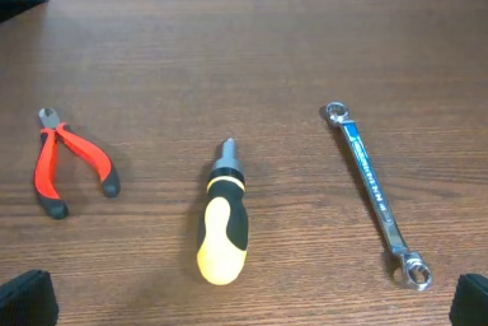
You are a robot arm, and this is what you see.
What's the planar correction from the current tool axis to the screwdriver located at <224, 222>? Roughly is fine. The gripper should go 0.02 metres to the left and 0.07 metres down.
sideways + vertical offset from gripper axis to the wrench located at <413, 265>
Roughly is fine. Aligning the claw with the wrench located at <413, 265> in the gripper's frame takes 0.10 metres to the right and 0.10 metres down.
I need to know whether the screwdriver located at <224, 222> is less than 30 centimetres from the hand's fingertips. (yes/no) yes
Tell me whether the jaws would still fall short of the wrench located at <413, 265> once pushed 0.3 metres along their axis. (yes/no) no
